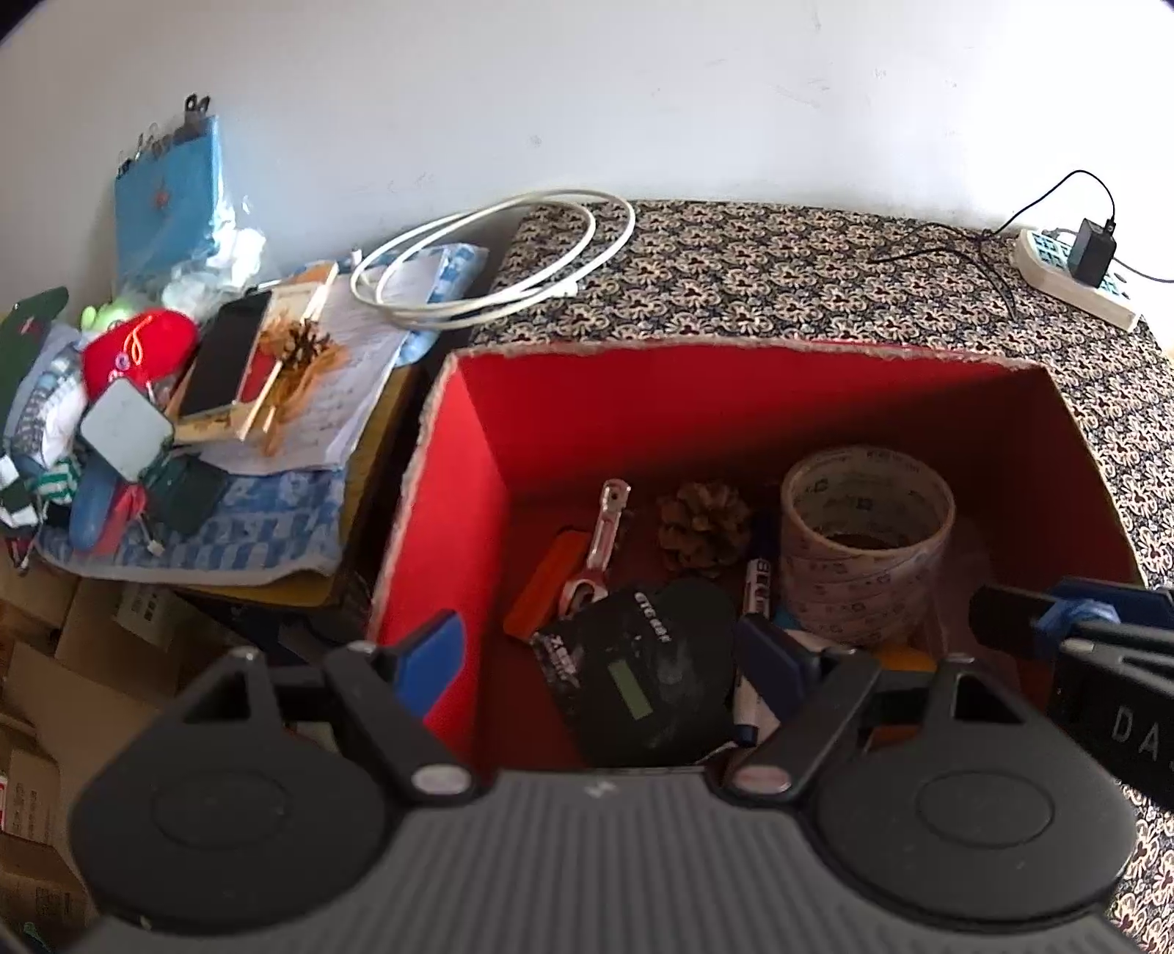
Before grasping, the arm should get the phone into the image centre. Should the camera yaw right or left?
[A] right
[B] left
[B] left

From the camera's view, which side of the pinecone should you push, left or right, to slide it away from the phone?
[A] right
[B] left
[B] left

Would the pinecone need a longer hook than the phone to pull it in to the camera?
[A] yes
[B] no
[B] no

